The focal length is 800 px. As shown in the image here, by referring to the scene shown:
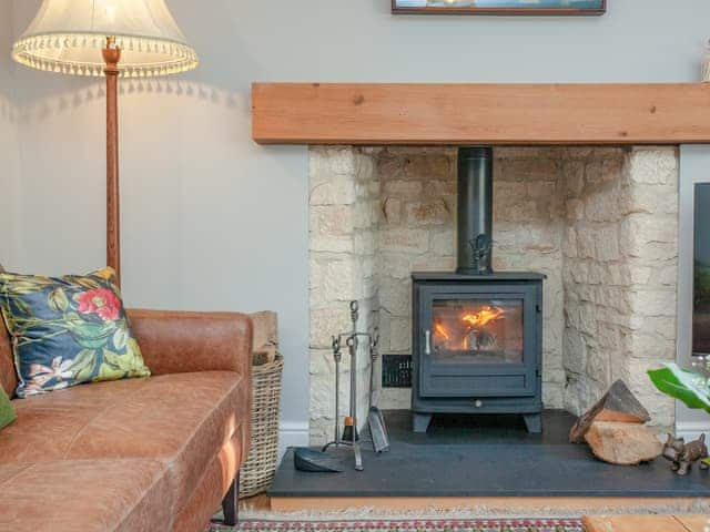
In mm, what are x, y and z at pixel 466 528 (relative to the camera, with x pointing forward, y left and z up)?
(2398, -336, -790)

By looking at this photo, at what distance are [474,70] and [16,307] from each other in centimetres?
180

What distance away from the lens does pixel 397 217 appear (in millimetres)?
3594

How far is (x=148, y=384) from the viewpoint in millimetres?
2145

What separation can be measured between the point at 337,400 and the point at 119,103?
1.40 m

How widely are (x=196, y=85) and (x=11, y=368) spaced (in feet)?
4.52

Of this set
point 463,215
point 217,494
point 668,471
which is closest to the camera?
point 217,494

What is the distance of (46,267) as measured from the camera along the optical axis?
3.08 meters

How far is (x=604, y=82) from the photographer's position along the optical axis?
2.96 metres

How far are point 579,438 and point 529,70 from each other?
1.39 m

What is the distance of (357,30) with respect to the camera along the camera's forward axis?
298 centimetres

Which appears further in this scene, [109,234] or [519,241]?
[519,241]

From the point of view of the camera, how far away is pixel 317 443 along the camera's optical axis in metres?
3.05

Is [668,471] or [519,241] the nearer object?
[668,471]

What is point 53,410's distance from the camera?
185cm

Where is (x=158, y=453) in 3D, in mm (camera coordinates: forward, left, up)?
(1576, 390, -372)

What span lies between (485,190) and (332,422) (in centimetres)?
111

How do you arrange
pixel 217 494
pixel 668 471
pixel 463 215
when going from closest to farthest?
pixel 217 494 < pixel 668 471 < pixel 463 215

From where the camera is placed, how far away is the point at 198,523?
1.87m

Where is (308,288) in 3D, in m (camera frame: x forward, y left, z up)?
(3.04, 0.18, -0.09)

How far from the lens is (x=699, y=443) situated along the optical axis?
2686 mm

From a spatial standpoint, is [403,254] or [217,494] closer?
[217,494]

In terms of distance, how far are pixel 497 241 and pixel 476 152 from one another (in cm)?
53
